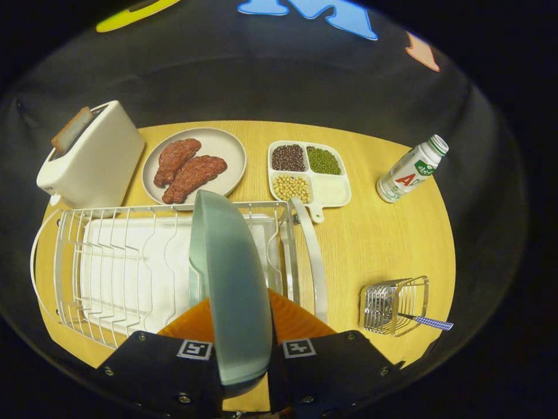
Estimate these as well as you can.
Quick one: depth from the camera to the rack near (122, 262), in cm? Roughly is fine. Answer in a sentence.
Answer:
The range from the camera to the rack near (122, 262) is 22 cm.
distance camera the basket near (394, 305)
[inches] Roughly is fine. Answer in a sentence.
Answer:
The basket near (394, 305) lies at roughly 7 in from the camera.
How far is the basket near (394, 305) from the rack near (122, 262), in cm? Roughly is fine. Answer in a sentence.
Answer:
The vector from the basket near (394, 305) to the rack near (122, 262) has a length of 42 cm.
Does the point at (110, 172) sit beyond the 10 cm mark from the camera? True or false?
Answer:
True.
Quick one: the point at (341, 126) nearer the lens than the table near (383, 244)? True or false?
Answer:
False.
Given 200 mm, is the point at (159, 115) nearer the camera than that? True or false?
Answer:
False.
